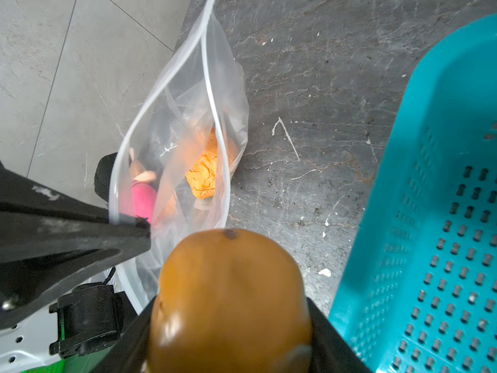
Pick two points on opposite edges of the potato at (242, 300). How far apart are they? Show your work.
True span ~ 5.3 cm
Edges: (155, 300), (306, 300)
Span in the image = 306 - 155 = 151 px
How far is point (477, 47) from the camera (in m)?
0.109
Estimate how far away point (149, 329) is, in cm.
7.4
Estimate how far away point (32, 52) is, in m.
0.394
